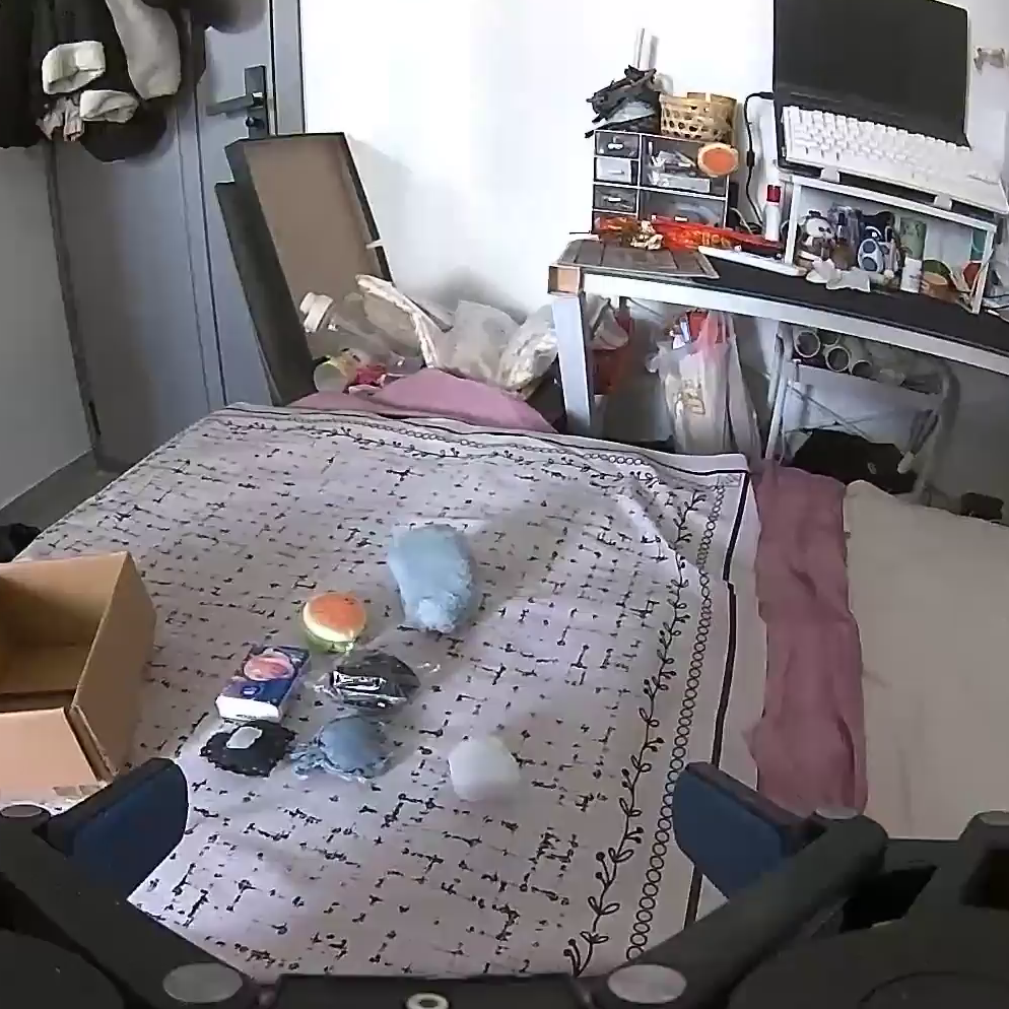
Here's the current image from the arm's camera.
Pretend the robot grabs the blue plush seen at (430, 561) and brings it to the cardboard box seen at (24, 625). Does the gripper carry it left or right in the frame?
left
What horizontal direction, left or right, takes the cardboard box seen at (24, 625) to the blue-grey cloth seen at (351, 745) in this picture?
right
Tell me whether the blue plush needs to go down or up in the image to reach the blue-grey cloth seen at (351, 745).
down
